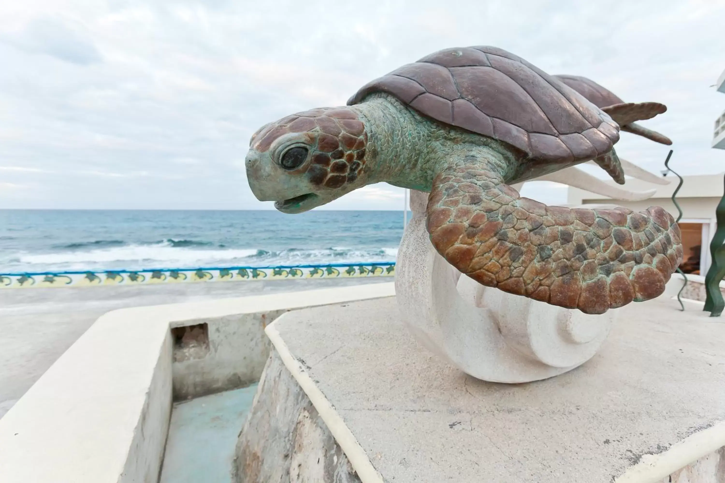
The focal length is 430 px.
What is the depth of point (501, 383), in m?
1.540
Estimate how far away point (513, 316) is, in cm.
149.4
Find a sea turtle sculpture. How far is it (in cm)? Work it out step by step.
Position in the image: (474, 173)
Opposite edges: (271, 122), (681, 245)
Size in pixels = sqrt((681 - 271)**2 + (245 - 122)**2) = 428 px
Real size ~ 117.4 cm
Depth = focal length * real size / size in pixels = 430 * 117.4 / 428 = 117.9 cm
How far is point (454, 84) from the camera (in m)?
1.320
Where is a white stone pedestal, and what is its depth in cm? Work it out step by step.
Position in the image: (486, 316)
Opposite edges: (397, 271), (580, 364)
Size in pixels = sqrt((580 - 397)**2 + (364 - 271)**2) = 205 px
Real size ~ 71.9 cm
Depth = focal length * real size / size in pixels = 430 * 71.9 / 205 = 150.8 cm
